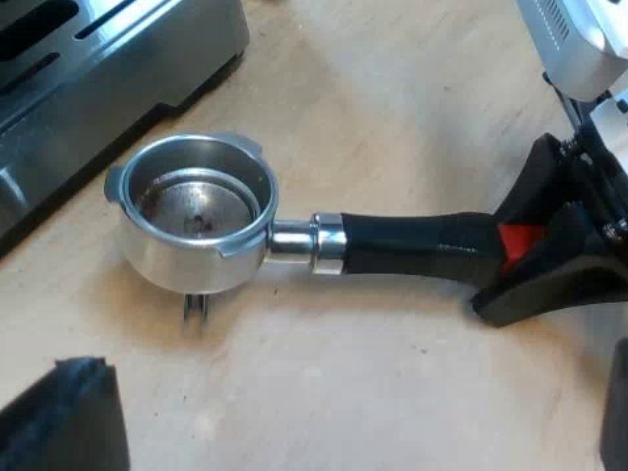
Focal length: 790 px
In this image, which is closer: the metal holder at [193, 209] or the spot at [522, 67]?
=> the metal holder at [193, 209]
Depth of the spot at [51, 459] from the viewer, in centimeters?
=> about 9.5 cm
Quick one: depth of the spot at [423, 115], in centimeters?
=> about 45.9 cm
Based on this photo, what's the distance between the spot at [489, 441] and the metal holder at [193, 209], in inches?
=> about 6.2 in
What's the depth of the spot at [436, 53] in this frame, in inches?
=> about 19.6 in
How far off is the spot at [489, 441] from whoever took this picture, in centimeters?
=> about 33.3 cm
